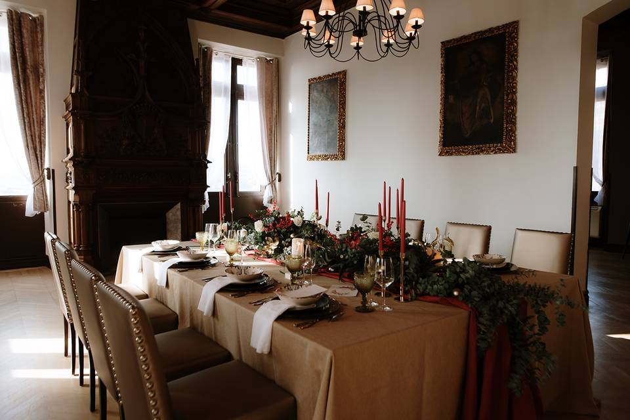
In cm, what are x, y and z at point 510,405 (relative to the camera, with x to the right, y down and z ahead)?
(79, 79, 182)

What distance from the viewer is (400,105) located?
5.36 meters

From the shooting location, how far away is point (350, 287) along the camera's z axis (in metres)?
2.19

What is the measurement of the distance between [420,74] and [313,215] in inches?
113

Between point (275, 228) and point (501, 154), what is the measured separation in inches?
103

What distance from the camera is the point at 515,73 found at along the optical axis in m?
4.25

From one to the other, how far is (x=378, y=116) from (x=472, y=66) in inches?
54.5

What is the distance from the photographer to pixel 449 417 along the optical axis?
174cm

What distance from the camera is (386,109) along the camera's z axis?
5.55m

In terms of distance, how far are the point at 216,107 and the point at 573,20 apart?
466 centimetres

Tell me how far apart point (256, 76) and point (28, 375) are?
5357mm

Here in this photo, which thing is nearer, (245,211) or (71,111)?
(71,111)

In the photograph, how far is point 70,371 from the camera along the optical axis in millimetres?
2932

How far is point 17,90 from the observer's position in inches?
213

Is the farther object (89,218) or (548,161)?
(89,218)

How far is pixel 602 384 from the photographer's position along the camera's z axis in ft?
9.05

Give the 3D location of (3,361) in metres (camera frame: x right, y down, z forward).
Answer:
(-2.11, 1.03, 3.08)

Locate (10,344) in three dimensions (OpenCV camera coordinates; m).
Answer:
(-2.26, 1.00, 3.37)

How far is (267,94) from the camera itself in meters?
7.21

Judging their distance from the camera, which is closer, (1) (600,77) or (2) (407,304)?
(2) (407,304)

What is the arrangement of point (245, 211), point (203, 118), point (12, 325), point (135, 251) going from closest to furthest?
point (135, 251) → point (12, 325) → point (203, 118) → point (245, 211)

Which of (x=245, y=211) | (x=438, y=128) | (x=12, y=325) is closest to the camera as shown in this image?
(x=12, y=325)

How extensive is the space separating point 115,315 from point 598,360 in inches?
125
